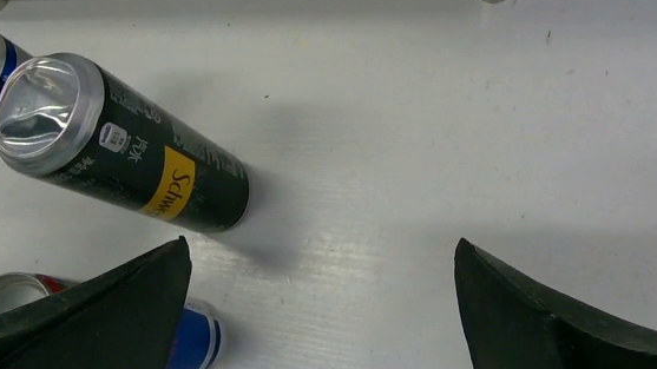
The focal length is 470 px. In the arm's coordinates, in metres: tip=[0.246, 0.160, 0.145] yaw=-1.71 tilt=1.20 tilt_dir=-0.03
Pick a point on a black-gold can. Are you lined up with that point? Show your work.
Black-gold can: pixel (73, 129)
Where the gripper would land if lowered vertically: (391, 297)
Error right in the image ~ -0.100 m
Error up in the image ~ 0.053 m
Image right, in the arm's axes = (cos(yaw), sin(yaw)) = (cos(-1.71), sin(-1.71)) = (-0.139, -0.990)
Image up, in the arm's axes = (-sin(yaw), cos(yaw)) = (0.990, -0.139)
Move = error right * image right + error up * image up = -0.100 * (-0.139, -0.990) + 0.053 * (0.990, -0.139) = (0.066, 0.092) m
New position = tip + move = (0.246, 0.160) + (0.066, 0.092) = (0.312, 0.252) m
Length of the move = sqrt(0.066**2 + 0.092**2) = 0.113 m
Lined up (within 0.02 m)? 0.113 >= 0.02, so no
